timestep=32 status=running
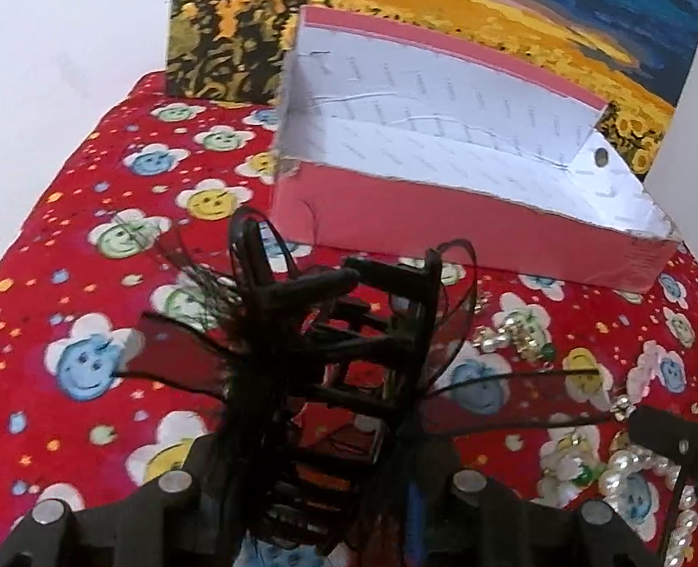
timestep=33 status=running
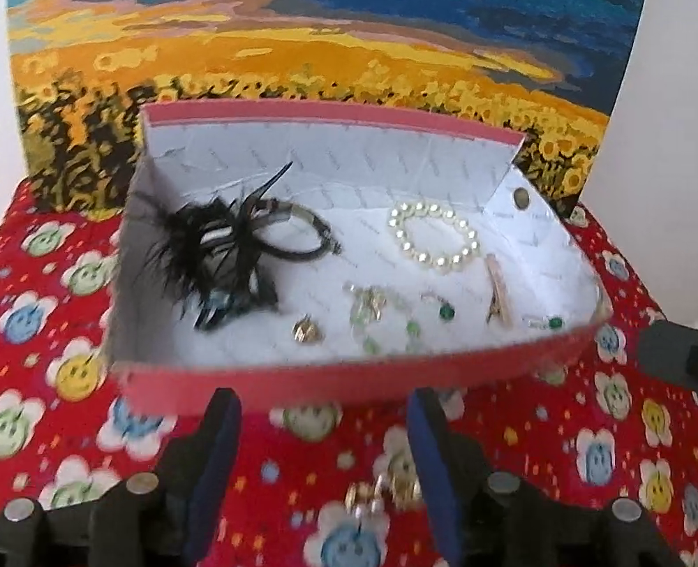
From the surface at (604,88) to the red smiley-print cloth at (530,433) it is 11.8 in.
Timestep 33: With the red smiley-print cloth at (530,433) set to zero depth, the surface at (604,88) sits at 3.3 in.
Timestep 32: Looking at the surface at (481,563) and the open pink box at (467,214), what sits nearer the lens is the surface at (481,563).
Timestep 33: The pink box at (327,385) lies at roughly 7.3 in from the camera.
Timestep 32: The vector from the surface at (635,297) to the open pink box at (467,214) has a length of 6.5 in.
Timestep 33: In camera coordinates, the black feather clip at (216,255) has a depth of 7.9 in.
